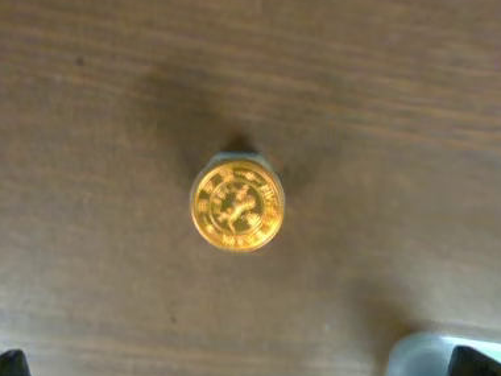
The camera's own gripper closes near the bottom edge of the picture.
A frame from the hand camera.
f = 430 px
By how much, and which way, is the gold lid off to the side of the gripper? Use cm.
0.2cm left

Is the gold lid still farther away than 6cm along the line the tool tip is pointing? True or false?
true

